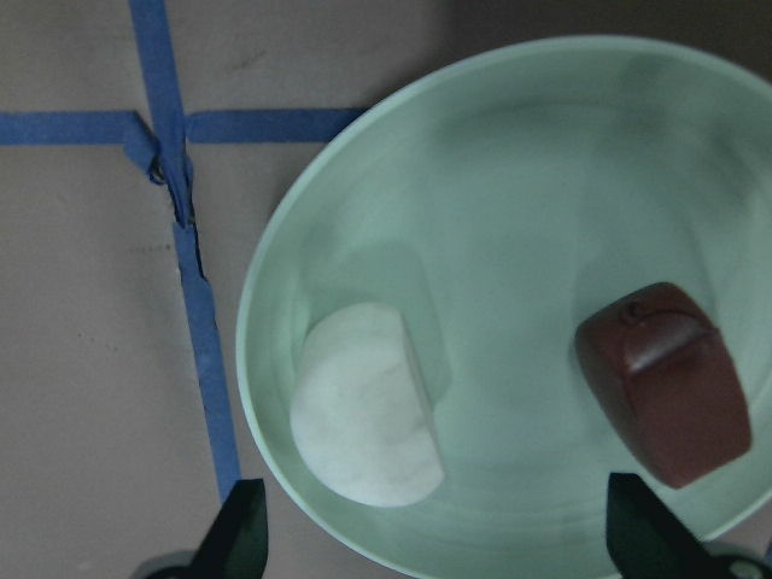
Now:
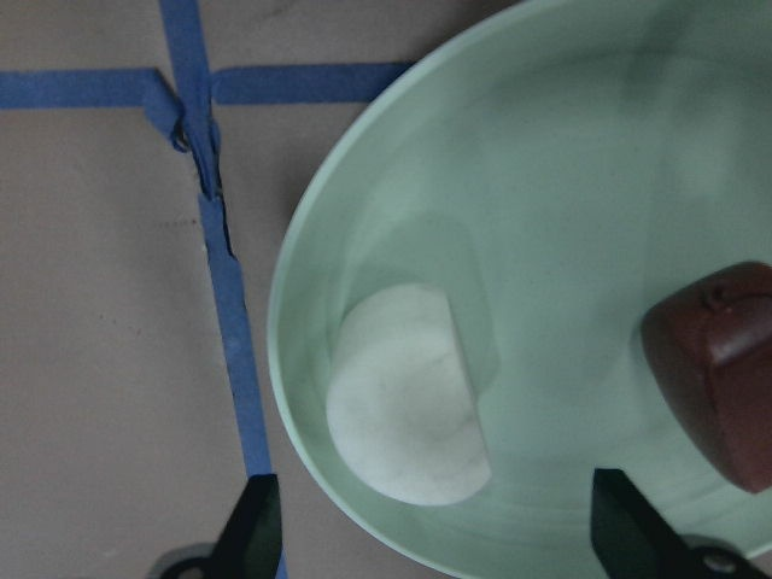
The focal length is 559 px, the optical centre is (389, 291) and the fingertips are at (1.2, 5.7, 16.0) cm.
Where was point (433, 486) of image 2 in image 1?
[389, 488]
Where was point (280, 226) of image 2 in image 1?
[248, 251]
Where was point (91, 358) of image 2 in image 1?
[69, 375]
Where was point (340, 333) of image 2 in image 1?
[304, 348]
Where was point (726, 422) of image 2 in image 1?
[645, 424]
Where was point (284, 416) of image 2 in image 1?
[252, 427]
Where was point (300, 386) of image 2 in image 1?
[267, 398]
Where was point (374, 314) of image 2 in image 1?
[334, 330]
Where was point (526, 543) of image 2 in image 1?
[478, 544]
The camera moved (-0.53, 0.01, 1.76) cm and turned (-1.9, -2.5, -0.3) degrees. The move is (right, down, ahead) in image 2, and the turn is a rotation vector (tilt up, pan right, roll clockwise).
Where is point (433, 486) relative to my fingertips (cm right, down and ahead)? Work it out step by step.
Match in image 1: (389, 488)
Lens distortion: small
Corrected for the turn = (389, 488) rotated by (1.9, 2.5, 0.3) degrees = (412, 468)
Disparity in x = 412 - 433 = -21 px
Pixels from centre = 412 - 389 = 23 px
Depth = (focal length * move right - pixels from centre * move ahead) / disparity = (559 * (-0.53) - 23 * 1.76) / (-21) = (-296.27 - 40.48) / (-21) = -336.75 / (-21) = 16.0 cm
Right of the camera = (x - centre x) * depth / focal length = (433 - 389) * 16.0 / 559 = 1.3 cm
Down from the camera = (y - centre y) * depth / focal length = (486 - 291) * 16.0 / 559 = 5.6 cm
From the fingertips = (right, down, depth) - fingertips = (1.3, 5.6, 16.0) - (1.2, 5.7, 16.0) = (0.1, -0.1, 0.0) cm
Would the fingertips close on that exact spot? yes
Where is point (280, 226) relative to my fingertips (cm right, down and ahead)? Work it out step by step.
Match in image 1: (248, 251)
Lens distortion: small
Corrected for the turn = (248, 251) rotated by (1.9, 2.5, 0.3) degrees = (274, 232)
Disparity in x = 274 - 280 = -6 px, too small to triangulate
Depth by eye: about 16.8 cm
Right of the camera = (x - centre x) * depth / focal length = (280 - 389) * 16.8 / 559 = -3.3 cm
Down from the camera = (y - centre y) * depth / focal length = (226 - 291) * 16.8 / 559 = -2.0 cm
From the fingertips = (right, down, depth) - fingertips = (-3.3, -2.0, 16.8) - (1.2, 5.7, 16.0) = (-4.5, -7.7, 0.8) cm
Would the fingertips close on that exact spot? no
